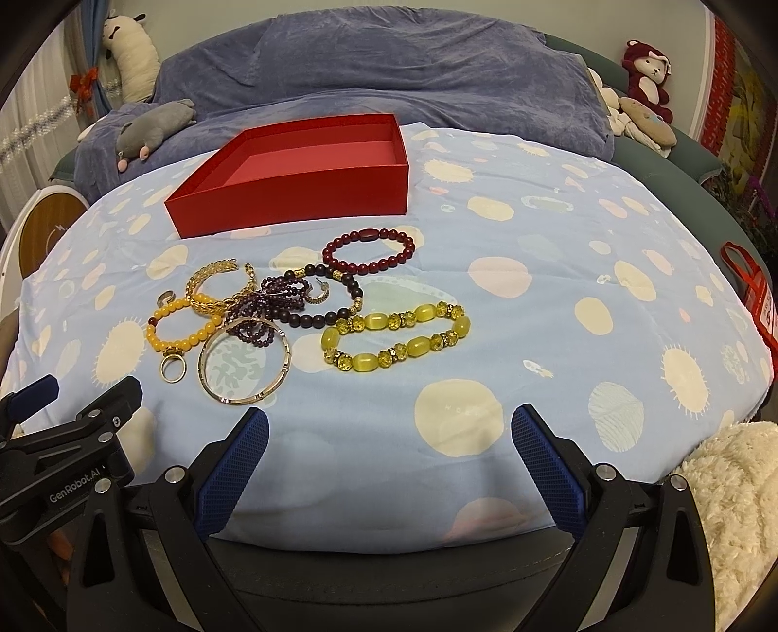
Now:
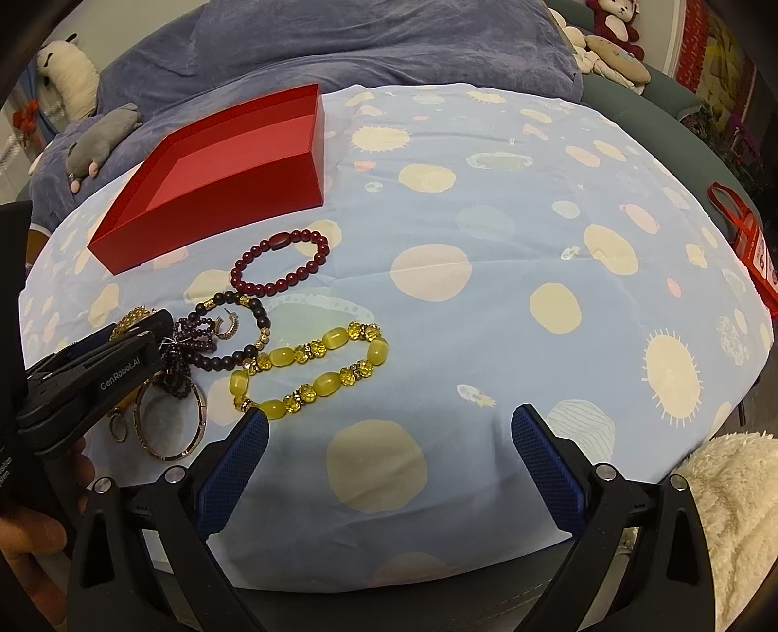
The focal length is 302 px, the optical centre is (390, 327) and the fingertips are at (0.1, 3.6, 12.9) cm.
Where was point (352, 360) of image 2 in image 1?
[441, 330]
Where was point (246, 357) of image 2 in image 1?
[339, 317]
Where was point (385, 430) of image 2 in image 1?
[470, 387]
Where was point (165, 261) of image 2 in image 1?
[244, 234]
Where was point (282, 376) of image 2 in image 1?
[373, 337]
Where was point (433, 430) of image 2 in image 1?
[508, 390]
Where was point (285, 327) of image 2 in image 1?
[378, 299]
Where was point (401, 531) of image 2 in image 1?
[482, 475]
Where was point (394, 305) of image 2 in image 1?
[473, 295]
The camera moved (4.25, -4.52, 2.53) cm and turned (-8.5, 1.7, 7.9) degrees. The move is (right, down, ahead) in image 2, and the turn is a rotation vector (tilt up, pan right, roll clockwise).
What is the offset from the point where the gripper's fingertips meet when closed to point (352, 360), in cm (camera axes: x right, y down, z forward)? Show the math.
In image 1: (441, 330)
Lens distortion: small
With the camera's turn undone = (441, 330) rotated by (8.5, -1.7, -7.9) degrees = (429, 279)
Disparity in y = 279 - 360 = -81 px
Pixels from centre = 279 - 327 = -48 px
Depth = (focal length * move down - pixels from centre * move ahead) / disparity = (302 * (-4.52) - (-48) * 2.53) / (-81) = (-1365.04 - (-121.44)) / (-81) = -1243.6 / (-81) = 15.4 cm
Right of the camera = (x - centre x) * depth / focal length = (352 - 390) * 15.4 / 302 = -1.9 cm
Down from the camera = (y - centre y) * depth / focal length = (360 - 327) * 15.4 / 302 = 1.7 cm
Offset = (right, down, depth) - fingertips = (-1.9, 1.7, 15.4) - (0.1, 3.6, 12.9) = (-2.0, -1.9, 2.5) cm
Between the fingers? no
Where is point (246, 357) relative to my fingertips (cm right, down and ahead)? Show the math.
In image 1: (339, 317)
Lens distortion: too large to triangulate
Estimated depth ~ 15.5 cm
Right of the camera ~ -8.1 cm
Down from the camera ~ 1.7 cm
Offset = (right, down, depth) - fingertips = (-8.1, 1.7, 15.5) - (0.1, 3.6, 12.9) = (-8.2, -1.9, 2.6) cm
Between the fingers? no
